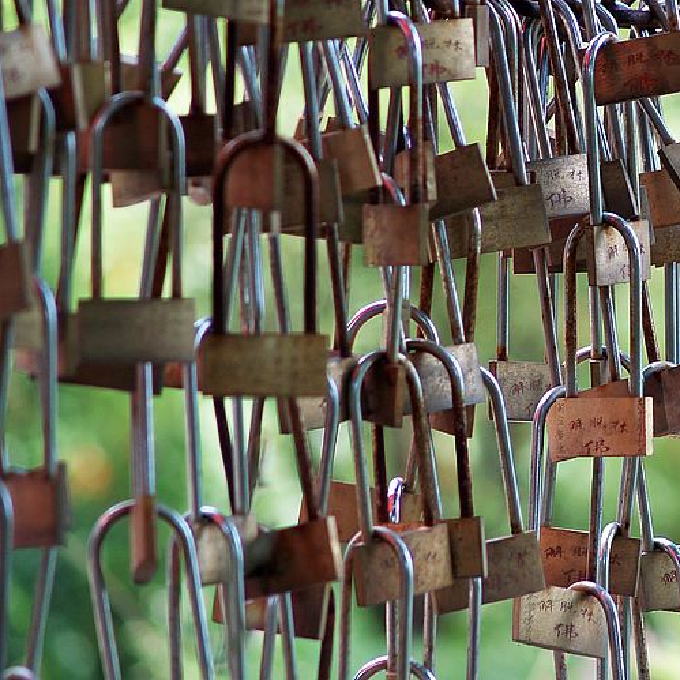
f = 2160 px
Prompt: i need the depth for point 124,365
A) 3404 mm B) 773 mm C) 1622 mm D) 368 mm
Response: B

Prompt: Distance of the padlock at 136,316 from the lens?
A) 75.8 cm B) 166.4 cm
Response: A

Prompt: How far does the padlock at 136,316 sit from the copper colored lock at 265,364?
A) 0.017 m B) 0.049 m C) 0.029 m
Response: B

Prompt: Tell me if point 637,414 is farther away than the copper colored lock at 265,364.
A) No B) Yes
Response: B

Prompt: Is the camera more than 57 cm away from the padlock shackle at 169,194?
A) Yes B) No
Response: A

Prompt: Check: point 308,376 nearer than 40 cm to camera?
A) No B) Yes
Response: A

